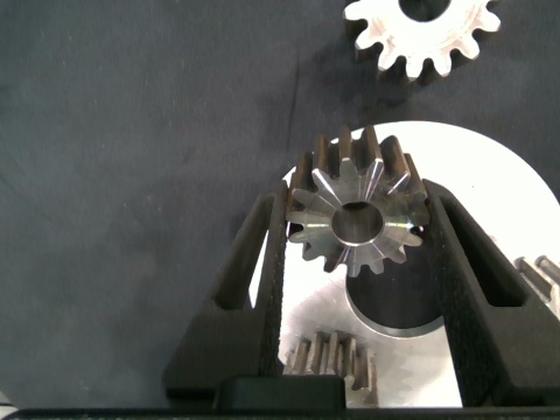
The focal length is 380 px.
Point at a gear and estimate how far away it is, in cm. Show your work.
Location: (357, 208)
Opposite edges: (348, 128), (362, 265)
Size in the image = sqrt((362 - 348)^2 + (265 - 128)^2) = 138 px
True size: about 4.4 cm
Distance from the camera = focal length * true size / size in the image = 380 * 4.4 / 138 = 12.1 cm
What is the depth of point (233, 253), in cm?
9.3
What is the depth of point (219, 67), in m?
0.15
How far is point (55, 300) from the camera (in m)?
0.19
